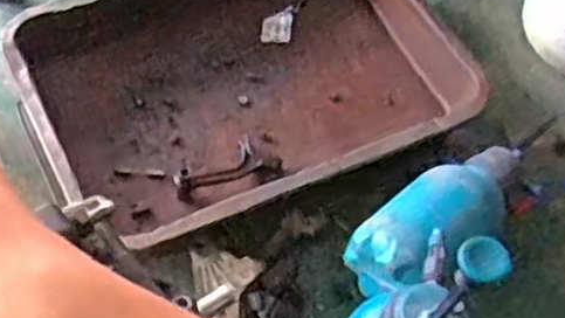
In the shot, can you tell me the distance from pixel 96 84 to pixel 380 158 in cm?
45.1

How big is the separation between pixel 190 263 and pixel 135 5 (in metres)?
0.428

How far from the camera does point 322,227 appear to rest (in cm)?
122.1

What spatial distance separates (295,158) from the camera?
1.294 meters

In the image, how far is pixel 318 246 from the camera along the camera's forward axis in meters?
1.214

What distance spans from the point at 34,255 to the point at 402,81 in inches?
49.17

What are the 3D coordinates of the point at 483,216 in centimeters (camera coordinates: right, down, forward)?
(28.2, 8.2, 120.4)

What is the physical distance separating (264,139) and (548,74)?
0.575 m

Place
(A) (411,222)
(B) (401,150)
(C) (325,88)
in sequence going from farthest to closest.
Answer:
1. (C) (325,88)
2. (B) (401,150)
3. (A) (411,222)

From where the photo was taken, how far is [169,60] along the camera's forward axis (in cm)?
131.3

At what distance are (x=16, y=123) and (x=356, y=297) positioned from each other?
0.580 metres

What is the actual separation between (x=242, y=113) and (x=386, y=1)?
33.1 cm

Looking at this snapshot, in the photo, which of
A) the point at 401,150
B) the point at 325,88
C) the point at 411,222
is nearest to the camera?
the point at 411,222

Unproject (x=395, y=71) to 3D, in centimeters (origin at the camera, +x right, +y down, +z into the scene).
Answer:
(19.2, -15.0, 143.8)

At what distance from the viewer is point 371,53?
144.7 cm

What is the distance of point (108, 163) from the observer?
4.084ft

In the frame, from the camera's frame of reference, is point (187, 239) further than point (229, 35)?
No

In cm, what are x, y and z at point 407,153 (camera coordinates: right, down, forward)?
(18.6, -0.8, 126.3)

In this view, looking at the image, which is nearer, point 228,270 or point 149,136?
point 228,270

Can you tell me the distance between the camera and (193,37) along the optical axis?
1329 millimetres

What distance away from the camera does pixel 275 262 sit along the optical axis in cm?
116.3

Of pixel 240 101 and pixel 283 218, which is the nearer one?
pixel 283 218

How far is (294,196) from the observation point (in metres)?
1.211
